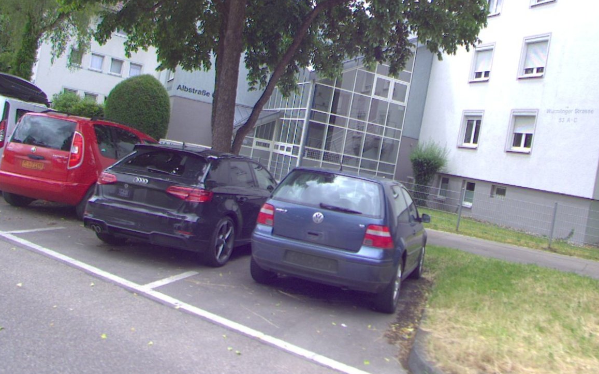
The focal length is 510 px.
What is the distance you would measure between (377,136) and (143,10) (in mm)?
12464

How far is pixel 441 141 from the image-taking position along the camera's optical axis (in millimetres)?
21941

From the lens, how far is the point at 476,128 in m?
20.3

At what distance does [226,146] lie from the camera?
1210 centimetres

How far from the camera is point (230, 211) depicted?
648cm

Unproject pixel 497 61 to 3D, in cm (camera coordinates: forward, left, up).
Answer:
(1924, -779, 473)

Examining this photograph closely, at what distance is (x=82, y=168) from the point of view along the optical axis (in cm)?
818

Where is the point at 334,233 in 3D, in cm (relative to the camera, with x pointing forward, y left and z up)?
(524, -37, -45)

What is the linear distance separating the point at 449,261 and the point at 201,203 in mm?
4787

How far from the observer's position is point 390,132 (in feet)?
79.2

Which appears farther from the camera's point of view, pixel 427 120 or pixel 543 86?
pixel 427 120

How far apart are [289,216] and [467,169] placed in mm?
16259

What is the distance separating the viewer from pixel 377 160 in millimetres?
22728

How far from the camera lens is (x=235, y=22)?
1174cm

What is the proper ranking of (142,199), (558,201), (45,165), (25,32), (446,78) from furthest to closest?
(25,32), (446,78), (558,201), (45,165), (142,199)

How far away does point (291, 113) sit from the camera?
27892 mm

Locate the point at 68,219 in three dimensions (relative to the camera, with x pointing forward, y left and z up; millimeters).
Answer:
(8580, 3693, -491)

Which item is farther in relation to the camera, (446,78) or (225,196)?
(446,78)

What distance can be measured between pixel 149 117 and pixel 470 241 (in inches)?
608

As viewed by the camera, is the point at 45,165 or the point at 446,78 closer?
the point at 45,165

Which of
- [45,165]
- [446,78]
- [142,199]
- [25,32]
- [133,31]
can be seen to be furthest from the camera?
[25,32]

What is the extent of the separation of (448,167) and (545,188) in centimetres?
525

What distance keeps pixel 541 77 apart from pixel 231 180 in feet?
47.3
